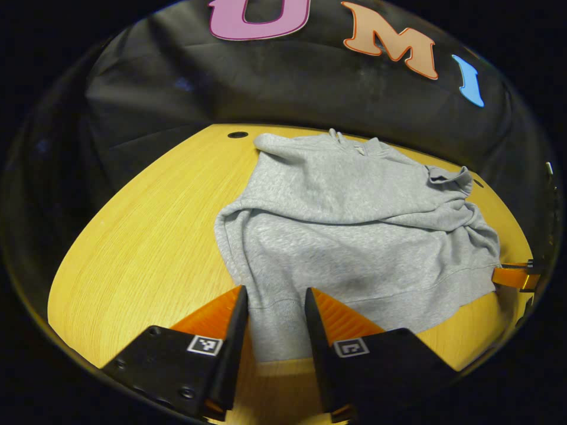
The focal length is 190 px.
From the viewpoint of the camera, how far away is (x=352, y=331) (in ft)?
0.240

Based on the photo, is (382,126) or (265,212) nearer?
(265,212)

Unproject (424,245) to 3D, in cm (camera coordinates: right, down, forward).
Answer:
(15.4, 4.0, 16.1)

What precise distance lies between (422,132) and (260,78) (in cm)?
52.3

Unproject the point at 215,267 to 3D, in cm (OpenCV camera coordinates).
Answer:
(-6.1, 5.5, 15.5)

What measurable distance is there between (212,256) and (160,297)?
6.8cm

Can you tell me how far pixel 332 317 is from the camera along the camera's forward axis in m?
0.089

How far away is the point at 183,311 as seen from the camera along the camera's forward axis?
11.7 centimetres

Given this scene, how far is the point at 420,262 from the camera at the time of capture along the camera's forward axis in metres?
0.146

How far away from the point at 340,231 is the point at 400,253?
0.220 ft

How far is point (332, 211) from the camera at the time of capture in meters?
0.190

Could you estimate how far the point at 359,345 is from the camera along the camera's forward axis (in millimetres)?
56

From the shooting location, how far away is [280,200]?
0.206m

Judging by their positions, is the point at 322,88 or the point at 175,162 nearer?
the point at 175,162

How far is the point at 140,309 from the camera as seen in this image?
0.109 m

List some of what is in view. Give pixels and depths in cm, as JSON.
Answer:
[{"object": "wooden table", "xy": [149, 248], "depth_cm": 16.2}, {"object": "grey garment", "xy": [351, 236], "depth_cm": 17.6}]

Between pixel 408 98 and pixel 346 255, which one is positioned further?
pixel 408 98

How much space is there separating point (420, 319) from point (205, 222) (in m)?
0.238
